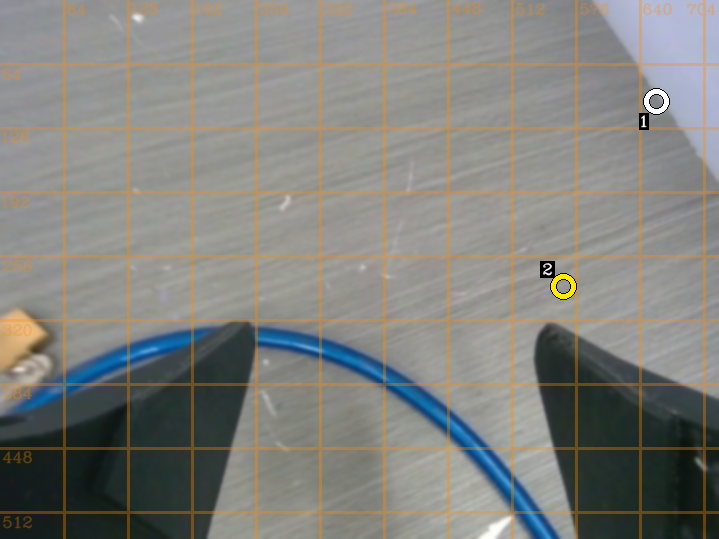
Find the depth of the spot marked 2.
~33 cm.

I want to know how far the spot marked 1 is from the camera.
~39 cm.

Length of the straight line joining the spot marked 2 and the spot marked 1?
~20 cm.

